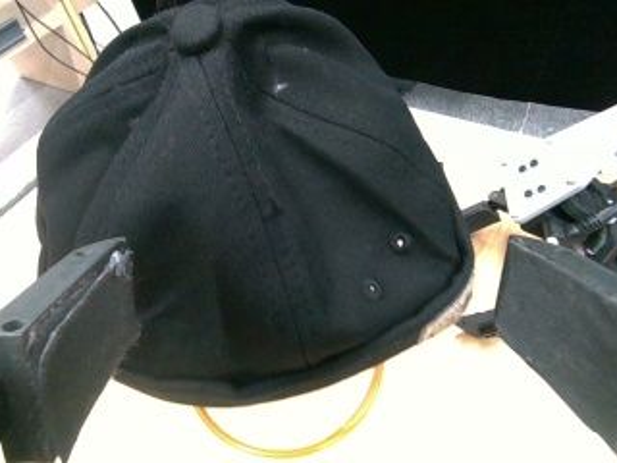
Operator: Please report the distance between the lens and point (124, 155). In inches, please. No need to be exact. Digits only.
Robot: 5
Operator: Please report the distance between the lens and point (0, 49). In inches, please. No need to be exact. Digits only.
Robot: 47
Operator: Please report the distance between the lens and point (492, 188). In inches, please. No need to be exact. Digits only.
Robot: 17
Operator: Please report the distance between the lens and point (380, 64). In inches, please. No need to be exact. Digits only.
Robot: 55
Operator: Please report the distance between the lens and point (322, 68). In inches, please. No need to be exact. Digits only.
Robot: 6
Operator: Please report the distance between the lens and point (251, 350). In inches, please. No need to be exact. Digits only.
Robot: 6
